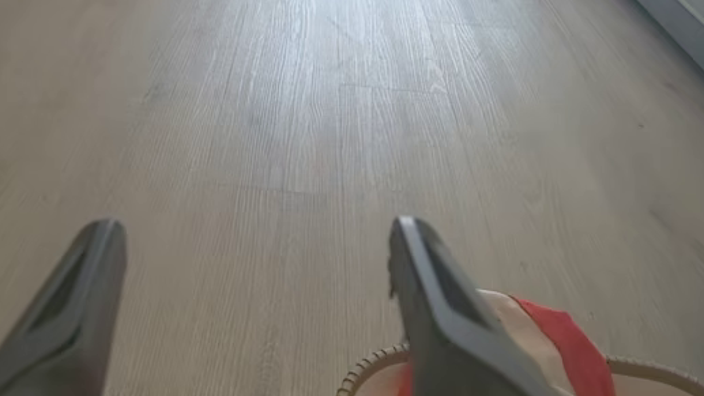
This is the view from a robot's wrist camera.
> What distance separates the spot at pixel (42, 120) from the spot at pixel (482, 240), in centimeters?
Looks like 64.0 centimeters.
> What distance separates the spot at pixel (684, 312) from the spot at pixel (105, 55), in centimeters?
Looks like 93.5 centimeters.
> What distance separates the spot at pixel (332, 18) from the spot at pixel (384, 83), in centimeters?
Looks like 27.1 centimeters.
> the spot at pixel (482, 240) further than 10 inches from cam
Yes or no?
Yes.
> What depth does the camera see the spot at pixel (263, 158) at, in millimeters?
Somewhere near 928 millimeters.
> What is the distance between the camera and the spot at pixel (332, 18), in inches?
Somewhere near 52.4 inches.
